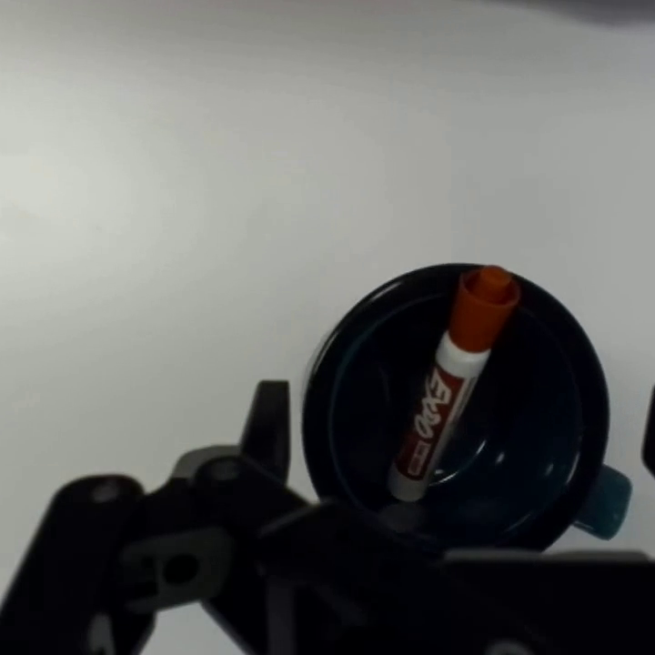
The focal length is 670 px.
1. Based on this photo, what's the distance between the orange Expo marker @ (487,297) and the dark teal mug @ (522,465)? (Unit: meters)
0.086 meters
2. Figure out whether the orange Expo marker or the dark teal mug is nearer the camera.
The orange Expo marker
